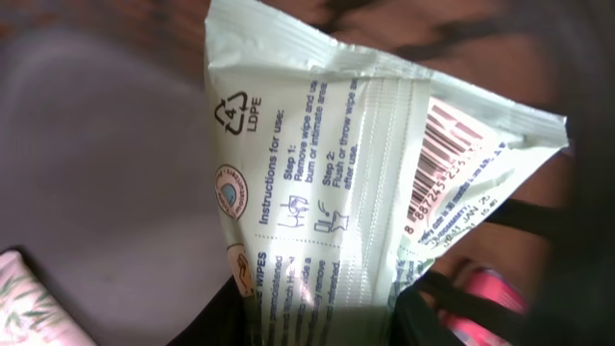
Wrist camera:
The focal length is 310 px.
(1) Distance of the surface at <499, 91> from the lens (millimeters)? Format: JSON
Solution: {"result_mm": 426}
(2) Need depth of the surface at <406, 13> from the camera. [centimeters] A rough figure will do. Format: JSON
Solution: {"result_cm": 37}
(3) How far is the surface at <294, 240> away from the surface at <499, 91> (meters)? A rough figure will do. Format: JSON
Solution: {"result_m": 0.46}
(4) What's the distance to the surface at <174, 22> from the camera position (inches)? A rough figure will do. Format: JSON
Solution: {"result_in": 10}
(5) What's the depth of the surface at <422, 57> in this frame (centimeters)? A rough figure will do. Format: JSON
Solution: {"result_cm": 38}
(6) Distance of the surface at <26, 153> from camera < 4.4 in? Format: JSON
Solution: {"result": false}
